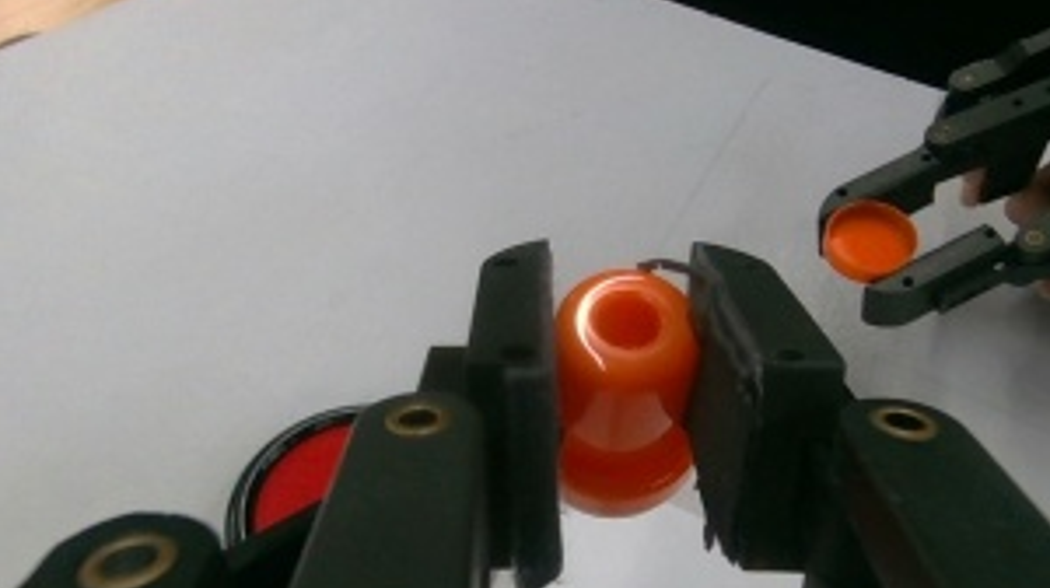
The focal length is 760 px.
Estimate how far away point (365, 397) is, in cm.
23.5
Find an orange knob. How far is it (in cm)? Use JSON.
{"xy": [624, 337], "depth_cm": 10.0}
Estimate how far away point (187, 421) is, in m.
0.220
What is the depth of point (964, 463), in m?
0.065
